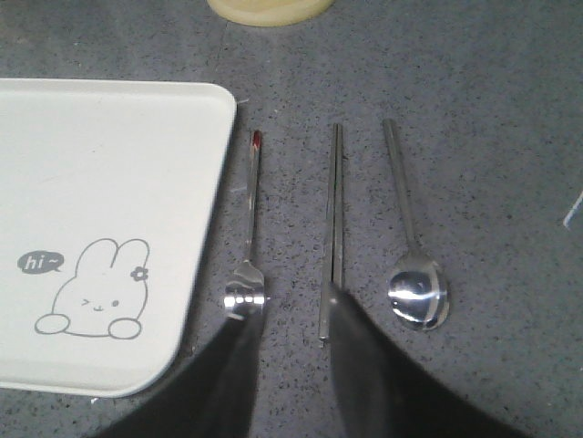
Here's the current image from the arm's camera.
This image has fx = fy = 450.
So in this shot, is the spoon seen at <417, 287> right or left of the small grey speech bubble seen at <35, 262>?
right
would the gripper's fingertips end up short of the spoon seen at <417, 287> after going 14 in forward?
no
